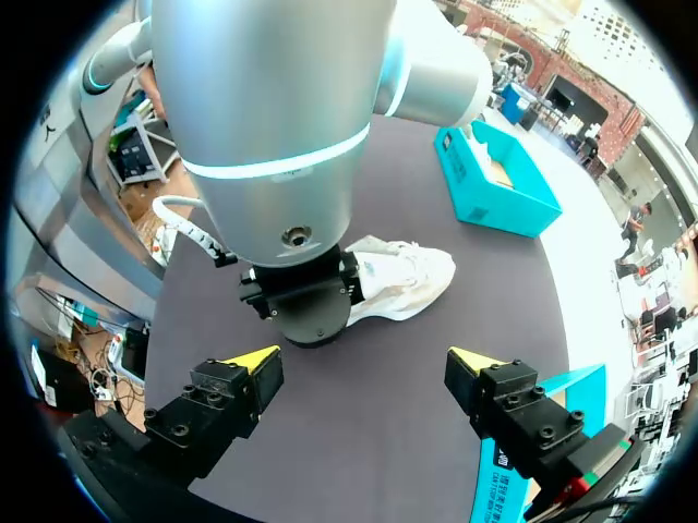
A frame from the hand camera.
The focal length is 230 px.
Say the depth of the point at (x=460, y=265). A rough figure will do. 47 cm.
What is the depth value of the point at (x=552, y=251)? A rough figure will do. 57 cm.
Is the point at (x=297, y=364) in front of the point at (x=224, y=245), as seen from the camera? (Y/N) Y.
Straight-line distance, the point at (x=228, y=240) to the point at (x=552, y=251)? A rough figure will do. 83 cm.
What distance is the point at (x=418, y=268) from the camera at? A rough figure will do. 35 cm.
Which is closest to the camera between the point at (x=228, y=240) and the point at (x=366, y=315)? The point at (x=228, y=240).
